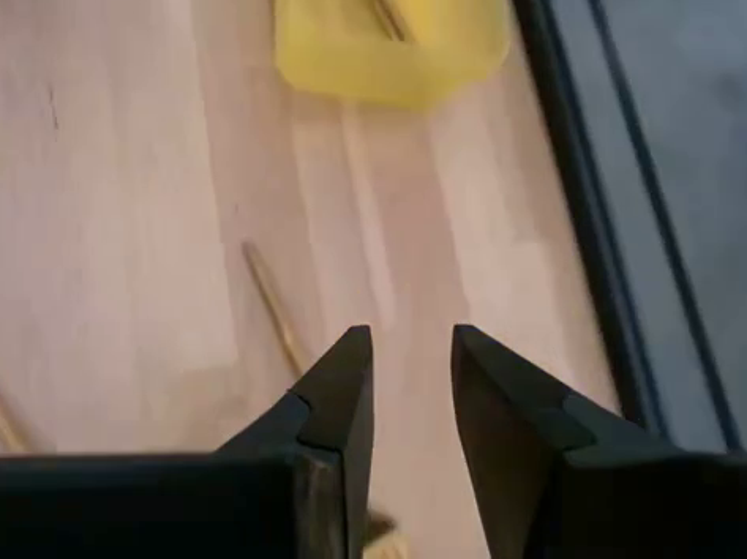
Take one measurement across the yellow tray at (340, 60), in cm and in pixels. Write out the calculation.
True size: about 12.8 cm
Edges: (277, 48), (507, 48)
Size in the image = 507 - 277 = 230 px
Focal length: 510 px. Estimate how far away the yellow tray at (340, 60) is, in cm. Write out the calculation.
Distance from the camera = focal length * true size / size in the image = 510 * 12.8 / 230 = 28.4 cm
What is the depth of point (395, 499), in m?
0.273
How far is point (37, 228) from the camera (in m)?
0.241
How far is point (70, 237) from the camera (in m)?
0.245
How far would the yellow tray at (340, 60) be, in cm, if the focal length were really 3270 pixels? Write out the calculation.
Distance from the camera = focal length * true size / size in the image = 3270 * 12.8 / 230 = 182.0 cm
